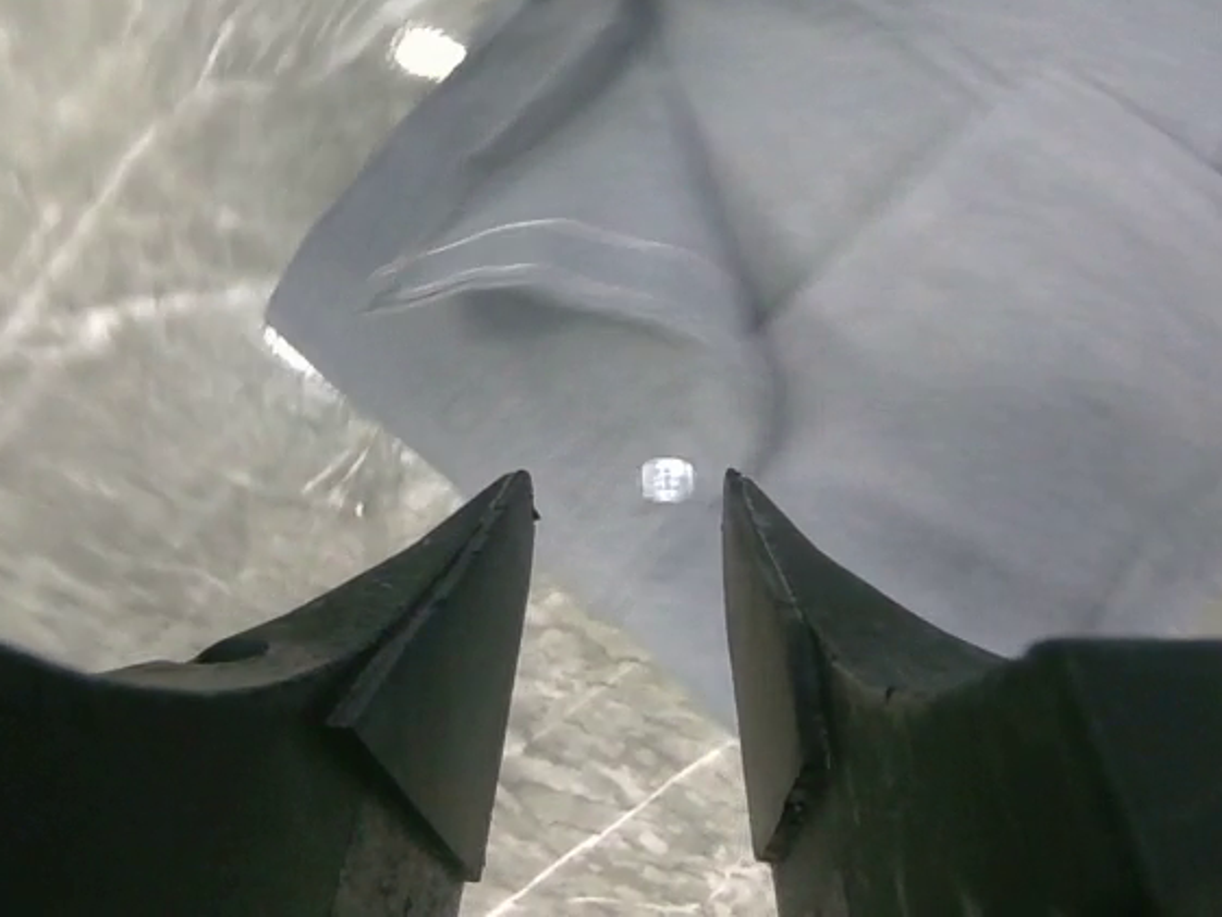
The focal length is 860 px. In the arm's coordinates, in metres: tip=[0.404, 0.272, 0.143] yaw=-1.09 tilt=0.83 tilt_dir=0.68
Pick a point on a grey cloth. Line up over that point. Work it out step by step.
Grey cloth: at (900, 197)
Going straight down, the gripper lands at: (717, 427)
Gap right in the image ≈ 0.053 m
Gap up in the image ≈ 0.069 m
Image right, in the arm's axes = (cos(yaw), sin(yaw)) = (cos(-1.09), sin(-1.09)) = (0.462, -0.887)
Image up, in the arm's axes = (-sin(yaw), cos(yaw)) = (0.887, 0.462)
Move = gap right * image right + gap up * image up = 0.053 * (0.462, -0.887) + 0.069 * (0.887, 0.462) = (0.086, -0.015) m
Target = tip + move = (0.404, 0.272) + (0.086, -0.015) = (0.490, 0.257) m
Length of the move = sqrt(0.086^2 + (-0.015)^2) = 0.087 m
Lined up to begin with (within 0.02 m)? 0.087 >= 0.02, so no
